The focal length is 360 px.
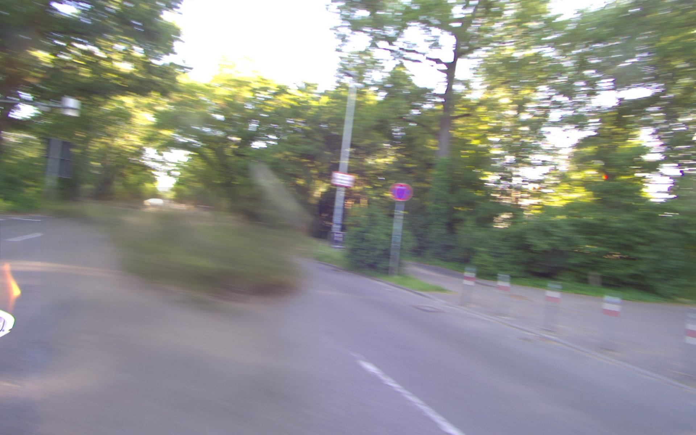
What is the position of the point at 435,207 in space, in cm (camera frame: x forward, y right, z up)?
(1995, 478, 107)

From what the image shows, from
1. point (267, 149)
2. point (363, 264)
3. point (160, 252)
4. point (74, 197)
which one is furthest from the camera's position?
point (74, 197)

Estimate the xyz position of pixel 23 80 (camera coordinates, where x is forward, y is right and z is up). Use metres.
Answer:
(23.09, -21.05, 9.10)

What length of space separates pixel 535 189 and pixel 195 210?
3604cm

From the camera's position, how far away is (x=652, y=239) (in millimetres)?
14242

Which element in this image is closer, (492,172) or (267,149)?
(492,172)

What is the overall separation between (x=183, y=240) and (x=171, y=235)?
228 cm

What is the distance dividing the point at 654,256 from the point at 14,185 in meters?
34.2

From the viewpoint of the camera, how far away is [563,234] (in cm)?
1507

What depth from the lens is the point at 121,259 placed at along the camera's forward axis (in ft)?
30.4

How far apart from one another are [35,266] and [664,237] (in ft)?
64.9

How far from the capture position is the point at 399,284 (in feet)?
37.5

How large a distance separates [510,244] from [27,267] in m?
16.5

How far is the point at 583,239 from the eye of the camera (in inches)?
599

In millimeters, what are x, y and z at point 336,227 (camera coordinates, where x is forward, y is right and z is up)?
(34678, -1225, -52)

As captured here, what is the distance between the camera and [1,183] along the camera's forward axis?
70.1 feet

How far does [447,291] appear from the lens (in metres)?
11.3

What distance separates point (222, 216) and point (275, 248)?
90.4 ft

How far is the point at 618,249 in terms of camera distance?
1469 cm

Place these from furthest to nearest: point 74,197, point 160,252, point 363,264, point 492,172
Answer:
point 74,197 → point 492,172 → point 363,264 → point 160,252

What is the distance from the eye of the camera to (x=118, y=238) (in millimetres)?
14369

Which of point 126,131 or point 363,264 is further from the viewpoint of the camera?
point 126,131

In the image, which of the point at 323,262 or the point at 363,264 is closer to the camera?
the point at 363,264
